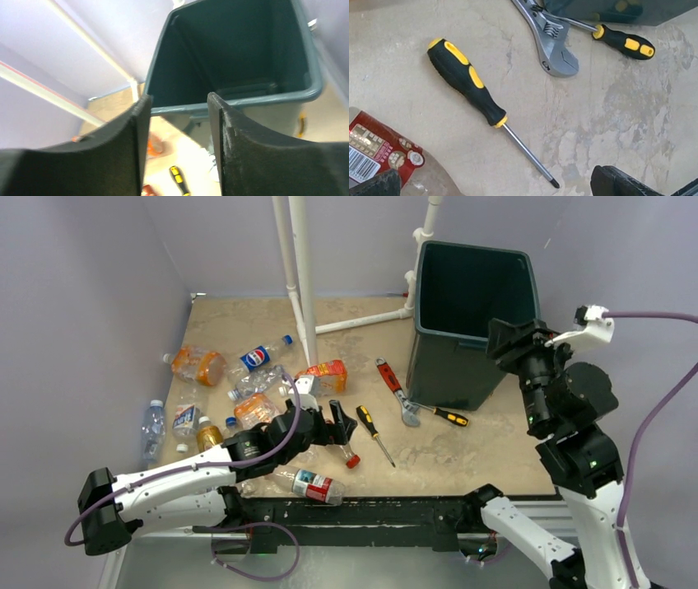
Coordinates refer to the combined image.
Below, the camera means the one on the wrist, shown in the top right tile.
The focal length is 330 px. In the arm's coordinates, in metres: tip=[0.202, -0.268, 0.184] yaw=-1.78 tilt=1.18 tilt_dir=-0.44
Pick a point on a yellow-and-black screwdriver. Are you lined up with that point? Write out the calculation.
Yellow-and-black screwdriver: pixel (484, 100)
Going straight down, the gripper lands at: (428, 187)
Error right in the image ≈ 0.055 m
Error up in the image ≈ 0.087 m
Image right, in the arm's axes = (cos(yaw), sin(yaw)) = (cos(-1.78), sin(-1.78)) = (-0.208, -0.978)
Image up, in the arm's axes = (-sin(yaw), cos(yaw)) = (0.978, -0.208)
Move = error right × image right + error up × image up = 0.055 × (-0.208, -0.978) + 0.087 × (0.978, -0.208) = (0.074, -0.072) m
New position = tip + move = (0.202, -0.268) + (0.074, -0.072) = (0.276, -0.340) m
Distance to move = √(0.074² + (-0.072)²) = 0.103 m
Lined up (within 0.02 m)? 0.103 ≥ 0.02, so no
